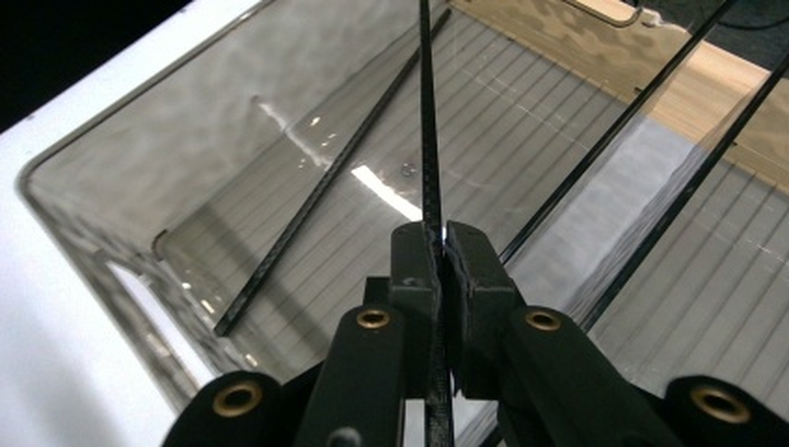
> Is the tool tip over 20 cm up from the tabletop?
No.
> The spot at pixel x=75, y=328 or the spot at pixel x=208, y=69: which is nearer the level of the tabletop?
The spot at pixel x=75, y=328.
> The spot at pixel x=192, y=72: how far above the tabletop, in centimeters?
6.8 cm.
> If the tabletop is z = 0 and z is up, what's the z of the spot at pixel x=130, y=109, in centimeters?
7.3 cm.
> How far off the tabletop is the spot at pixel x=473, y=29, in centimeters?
0.0 cm.
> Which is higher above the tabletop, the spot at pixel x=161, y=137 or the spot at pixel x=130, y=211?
The spot at pixel x=161, y=137.
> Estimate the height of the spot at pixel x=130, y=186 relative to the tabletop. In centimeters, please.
4.2 cm.
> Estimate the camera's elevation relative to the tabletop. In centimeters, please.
19.6 cm.
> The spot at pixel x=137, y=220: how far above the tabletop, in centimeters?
2.3 cm.
